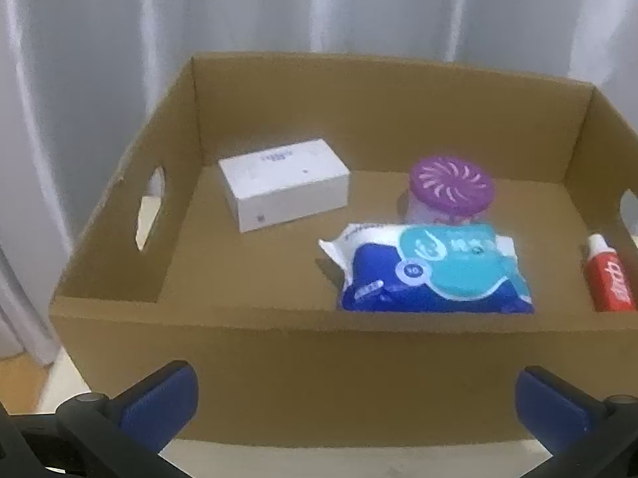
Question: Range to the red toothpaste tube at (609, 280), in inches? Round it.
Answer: 13 in

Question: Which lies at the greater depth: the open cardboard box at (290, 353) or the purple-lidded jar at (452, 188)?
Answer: the purple-lidded jar

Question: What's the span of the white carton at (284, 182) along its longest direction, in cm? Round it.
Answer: 9 cm

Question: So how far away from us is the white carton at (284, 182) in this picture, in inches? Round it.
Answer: 14 in

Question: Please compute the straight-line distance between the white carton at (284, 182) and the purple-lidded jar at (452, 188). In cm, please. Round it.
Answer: 12 cm

